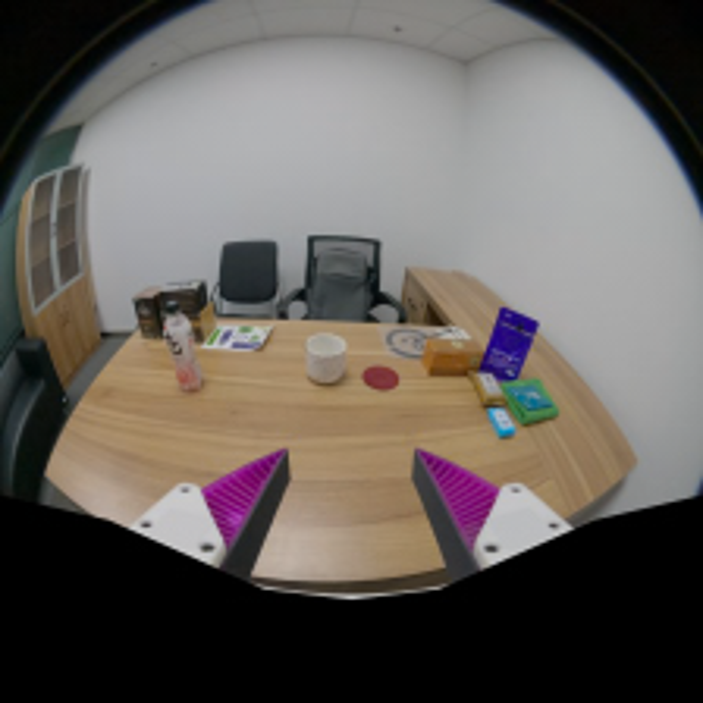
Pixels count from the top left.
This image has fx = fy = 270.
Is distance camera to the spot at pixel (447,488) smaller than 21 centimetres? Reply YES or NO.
YES.

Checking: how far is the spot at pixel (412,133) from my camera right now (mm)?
Looks like 1391 millimetres.

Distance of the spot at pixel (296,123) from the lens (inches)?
Around 51.0 inches.

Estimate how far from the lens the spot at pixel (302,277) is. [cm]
Roughly 191.6 centimetres.

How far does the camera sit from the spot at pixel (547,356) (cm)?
I'd estimate 84.4 centimetres.

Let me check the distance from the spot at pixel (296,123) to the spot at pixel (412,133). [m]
~0.782 metres

